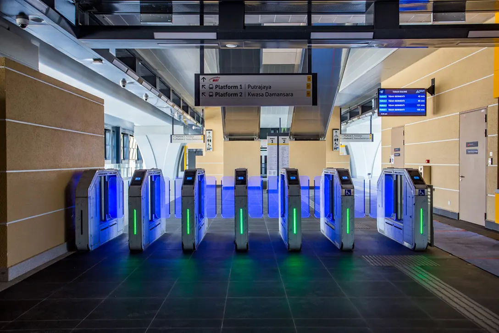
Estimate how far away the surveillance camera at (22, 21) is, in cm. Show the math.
Opposite edges: (22, 11), (22, 28)
Actual size ≈ 21.0 cm
Apparent size = 28 − 11 = 17 px
Focal length ≈ 310 px
Distance from the camera = focal length × actual size ÷ apparent size = 310 × 21.0 ÷ 17 = 382.9 cm
